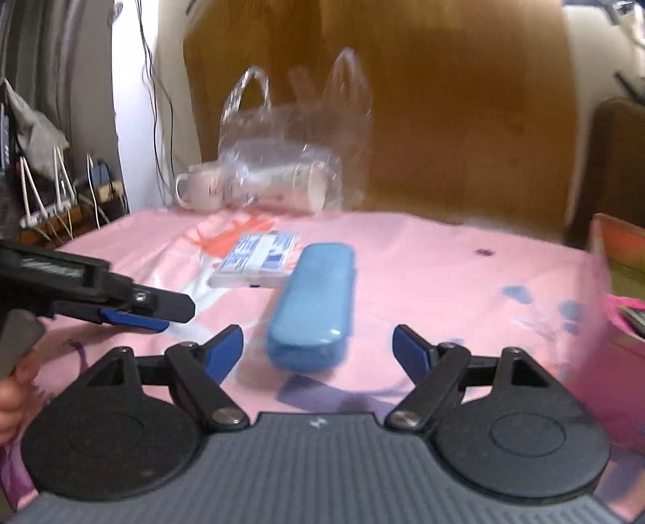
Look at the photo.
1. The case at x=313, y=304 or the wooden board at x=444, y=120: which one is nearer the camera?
I'd say the case.
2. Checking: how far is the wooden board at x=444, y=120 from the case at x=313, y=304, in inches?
Just about 14.4 in.
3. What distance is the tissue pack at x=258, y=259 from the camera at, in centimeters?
Approximately 30.3 cm.
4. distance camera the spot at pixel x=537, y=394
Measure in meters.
It's roughly 0.052 m from the lens.
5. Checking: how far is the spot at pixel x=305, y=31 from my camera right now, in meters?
The camera is 0.417 m from the spot at pixel x=305, y=31.
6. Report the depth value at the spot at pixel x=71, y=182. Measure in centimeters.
It's roughly 57.8 cm from the lens.
